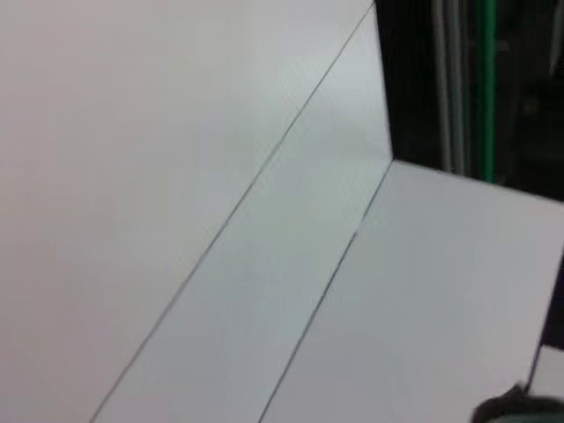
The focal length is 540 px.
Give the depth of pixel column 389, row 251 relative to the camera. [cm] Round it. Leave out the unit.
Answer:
103
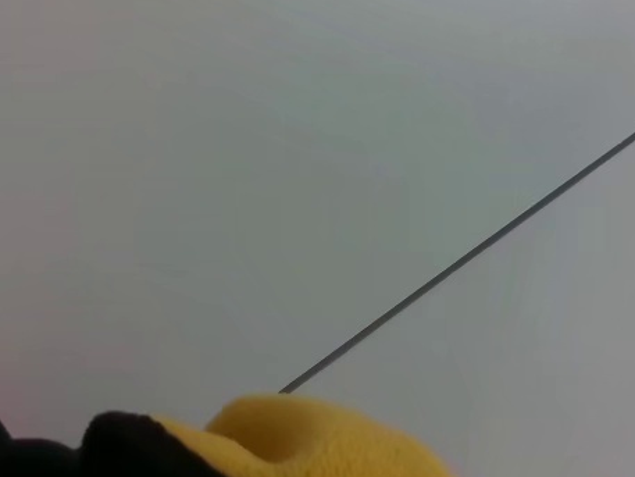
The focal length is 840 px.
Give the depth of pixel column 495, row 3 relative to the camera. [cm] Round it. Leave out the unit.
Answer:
42
